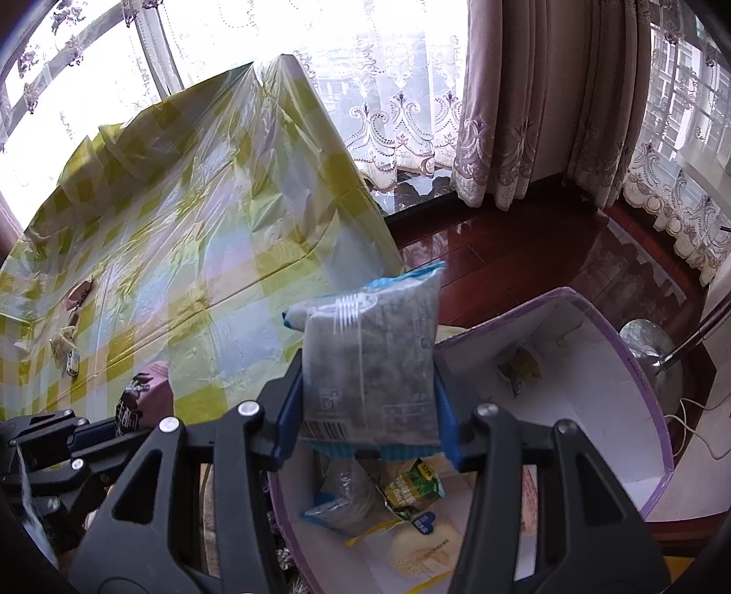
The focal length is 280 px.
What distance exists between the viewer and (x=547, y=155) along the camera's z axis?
1.038 m

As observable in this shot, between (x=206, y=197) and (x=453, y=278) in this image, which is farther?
(x=453, y=278)

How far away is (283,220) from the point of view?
271 millimetres

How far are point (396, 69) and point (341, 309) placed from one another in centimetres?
98.1

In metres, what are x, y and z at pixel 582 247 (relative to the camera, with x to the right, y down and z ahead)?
(1.013, -0.178, 1.049)

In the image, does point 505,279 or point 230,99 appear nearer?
point 230,99

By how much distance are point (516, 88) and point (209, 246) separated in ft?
2.991

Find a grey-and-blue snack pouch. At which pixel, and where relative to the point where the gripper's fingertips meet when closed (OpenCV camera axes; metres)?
(370, 361), offset (-0.001, -0.010, -0.034)

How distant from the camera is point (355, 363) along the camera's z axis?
9.5cm

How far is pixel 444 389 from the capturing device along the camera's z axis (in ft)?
0.287

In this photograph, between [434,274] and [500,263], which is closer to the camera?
[434,274]

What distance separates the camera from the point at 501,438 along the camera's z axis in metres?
0.062

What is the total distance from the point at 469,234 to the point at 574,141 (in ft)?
2.641

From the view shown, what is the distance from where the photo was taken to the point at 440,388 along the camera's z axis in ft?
0.292

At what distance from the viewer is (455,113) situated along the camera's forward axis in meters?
0.925

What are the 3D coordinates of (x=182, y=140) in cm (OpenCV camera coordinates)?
(-40.4, -31.0, 44.7)

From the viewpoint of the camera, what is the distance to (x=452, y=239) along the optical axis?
44.07 inches

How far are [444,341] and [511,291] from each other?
863 mm

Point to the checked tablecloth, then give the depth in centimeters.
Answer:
(205,256), 27.5 centimeters

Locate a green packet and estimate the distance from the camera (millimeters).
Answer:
(411, 489), 191 millimeters
